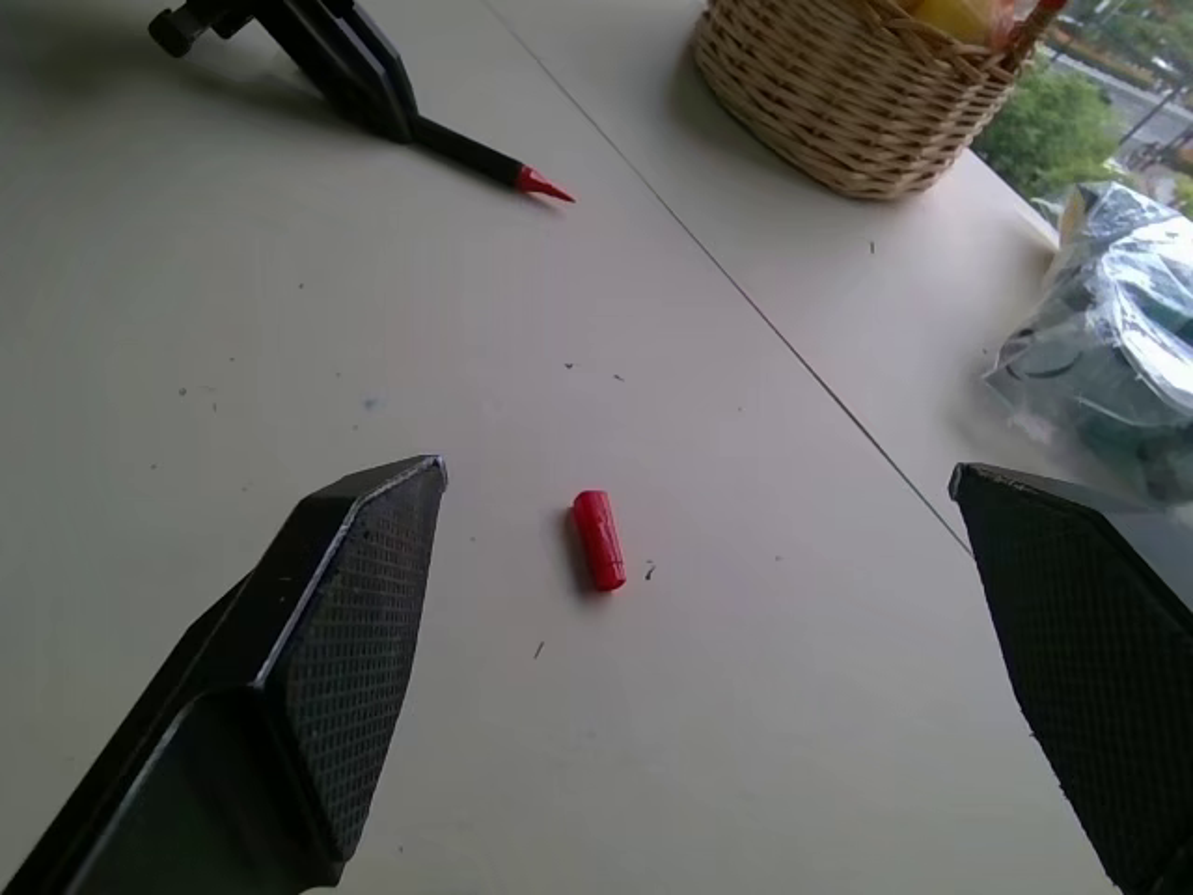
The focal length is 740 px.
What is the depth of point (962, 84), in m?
0.412
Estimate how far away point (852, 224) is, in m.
0.480
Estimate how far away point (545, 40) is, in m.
0.464
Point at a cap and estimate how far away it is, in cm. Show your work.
Position in the image: (597, 537)
Endpoints: (588, 490), (609, 589)
Span in pixels = √((609 − 588)² + (589 − 490)²) = 101 px
Physical span ≈ 3.3 cm
Distance from the camera = focal length × physical span / span in pixels = 740 × 3.3 / 101 = 24.2 cm
